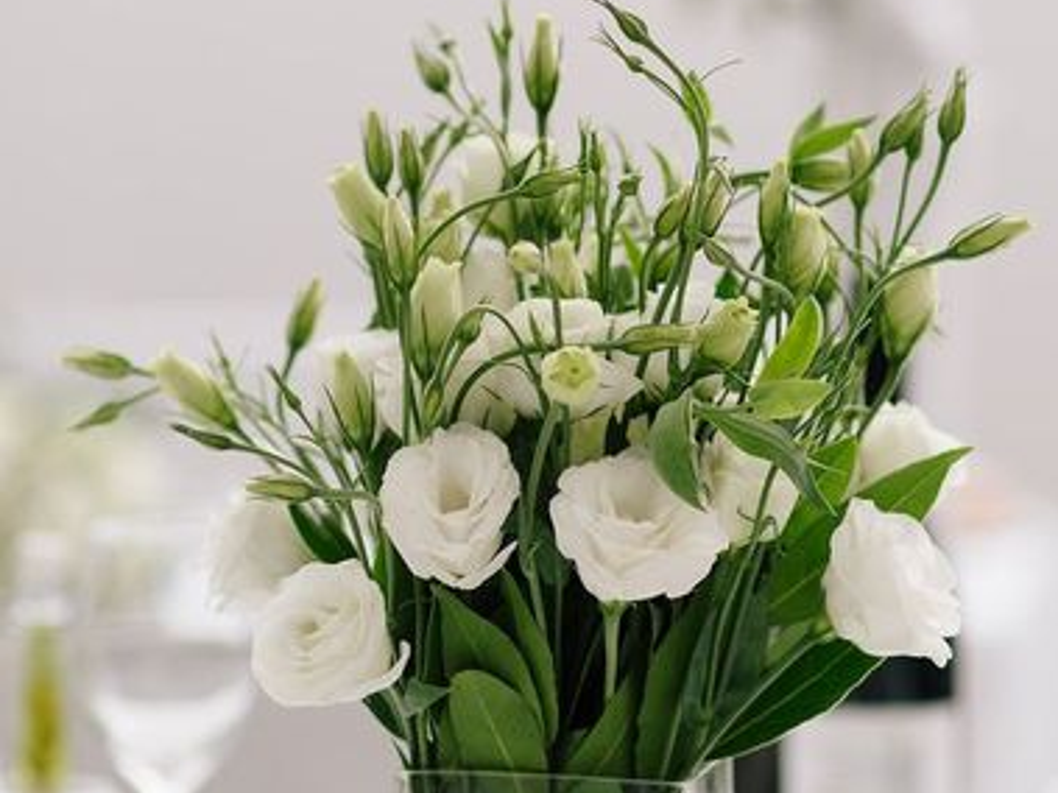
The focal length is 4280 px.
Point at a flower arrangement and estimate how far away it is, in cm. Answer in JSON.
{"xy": [590, 442], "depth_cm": 127.5}
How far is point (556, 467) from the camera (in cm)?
127.7
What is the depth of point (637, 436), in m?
1.268
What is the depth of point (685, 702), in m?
1.280
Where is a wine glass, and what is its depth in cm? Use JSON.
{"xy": [160, 699], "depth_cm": 174.6}
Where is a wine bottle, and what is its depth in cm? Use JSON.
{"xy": [880, 788], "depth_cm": 186.5}
